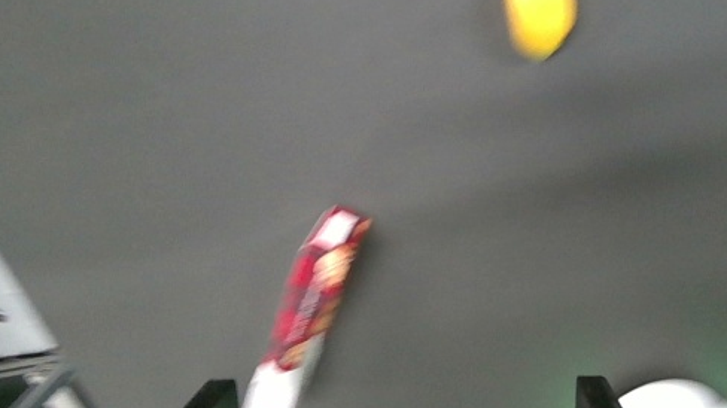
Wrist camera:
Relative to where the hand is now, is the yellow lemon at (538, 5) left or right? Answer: right
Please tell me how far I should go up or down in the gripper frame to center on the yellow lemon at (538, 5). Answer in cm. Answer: 14.4 up
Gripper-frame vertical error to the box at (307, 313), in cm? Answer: 9.7 down
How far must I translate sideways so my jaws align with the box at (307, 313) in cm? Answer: 9.9 left
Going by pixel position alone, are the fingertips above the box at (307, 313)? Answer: no
